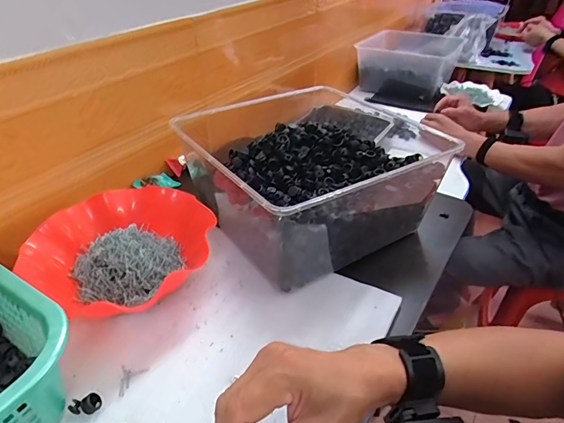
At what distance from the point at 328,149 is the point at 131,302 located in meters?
0.38

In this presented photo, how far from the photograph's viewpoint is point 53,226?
0.51 meters

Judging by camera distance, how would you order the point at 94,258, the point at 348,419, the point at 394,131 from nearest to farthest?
the point at 348,419, the point at 94,258, the point at 394,131

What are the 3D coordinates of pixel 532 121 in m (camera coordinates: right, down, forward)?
(0.685, -0.245, 1.059)

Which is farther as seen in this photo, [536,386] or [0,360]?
[0,360]

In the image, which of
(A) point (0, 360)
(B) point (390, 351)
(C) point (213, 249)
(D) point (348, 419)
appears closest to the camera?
(D) point (348, 419)

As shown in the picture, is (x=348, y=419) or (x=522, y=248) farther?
(x=522, y=248)

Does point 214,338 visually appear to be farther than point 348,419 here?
Yes

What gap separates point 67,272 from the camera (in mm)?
496

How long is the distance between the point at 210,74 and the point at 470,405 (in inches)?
27.44

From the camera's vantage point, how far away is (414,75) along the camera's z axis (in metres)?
1.29

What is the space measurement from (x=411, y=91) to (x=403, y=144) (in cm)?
45.0

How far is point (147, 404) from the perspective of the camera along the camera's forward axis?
37.4 centimetres

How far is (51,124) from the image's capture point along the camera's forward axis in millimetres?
542

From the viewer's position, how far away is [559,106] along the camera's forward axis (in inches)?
42.45

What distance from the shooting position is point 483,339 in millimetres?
356

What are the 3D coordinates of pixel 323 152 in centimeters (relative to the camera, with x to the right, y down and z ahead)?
(6.9, -9.7, 63.6)

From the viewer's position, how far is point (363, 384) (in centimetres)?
28.4

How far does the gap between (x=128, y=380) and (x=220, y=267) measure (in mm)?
180

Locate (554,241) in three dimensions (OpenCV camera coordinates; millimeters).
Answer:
(624, 69, 888)

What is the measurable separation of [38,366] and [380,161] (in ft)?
1.60

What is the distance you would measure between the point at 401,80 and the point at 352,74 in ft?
0.57

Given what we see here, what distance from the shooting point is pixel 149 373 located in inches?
15.76
